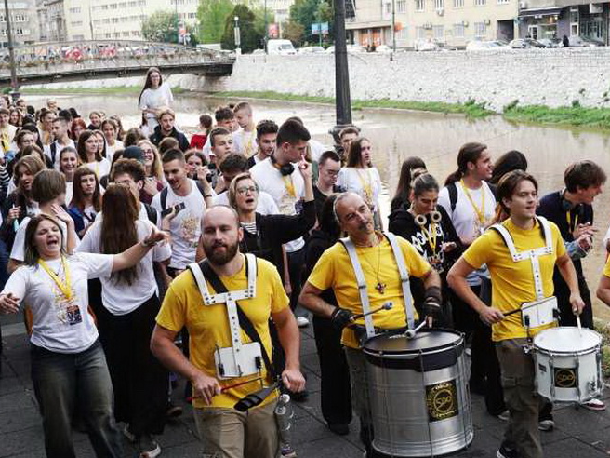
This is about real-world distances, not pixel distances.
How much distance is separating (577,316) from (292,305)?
164 inches

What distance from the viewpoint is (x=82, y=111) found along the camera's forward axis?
64.7 m

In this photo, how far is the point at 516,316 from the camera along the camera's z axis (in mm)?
5735

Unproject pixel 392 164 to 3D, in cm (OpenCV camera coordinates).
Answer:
(267, -196, 3036)

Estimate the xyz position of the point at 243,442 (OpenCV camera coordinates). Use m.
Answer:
(-0.30, 1.05, 4.87)

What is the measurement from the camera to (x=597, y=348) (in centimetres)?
543

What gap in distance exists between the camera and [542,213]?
7.10 metres

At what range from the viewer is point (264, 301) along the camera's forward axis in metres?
4.95

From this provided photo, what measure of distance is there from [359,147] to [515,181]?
9.45 feet

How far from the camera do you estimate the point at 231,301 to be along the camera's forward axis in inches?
191

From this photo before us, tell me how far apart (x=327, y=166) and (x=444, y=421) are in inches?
133

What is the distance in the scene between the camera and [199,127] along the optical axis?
13356 mm

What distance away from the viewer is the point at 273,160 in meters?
8.27

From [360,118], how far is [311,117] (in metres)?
2.79

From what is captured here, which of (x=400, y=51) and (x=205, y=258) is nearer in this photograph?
(x=205, y=258)

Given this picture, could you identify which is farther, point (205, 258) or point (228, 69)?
point (228, 69)

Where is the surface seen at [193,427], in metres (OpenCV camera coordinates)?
(-0.79, 1.41, 7.04)

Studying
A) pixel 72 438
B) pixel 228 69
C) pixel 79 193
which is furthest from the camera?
pixel 228 69

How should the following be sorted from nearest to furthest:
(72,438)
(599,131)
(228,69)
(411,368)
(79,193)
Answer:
(411,368), (72,438), (79,193), (599,131), (228,69)

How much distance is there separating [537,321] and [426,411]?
1196 millimetres

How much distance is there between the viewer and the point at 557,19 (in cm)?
6581

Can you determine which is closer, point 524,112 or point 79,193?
point 79,193

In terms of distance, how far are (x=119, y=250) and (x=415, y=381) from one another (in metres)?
2.33
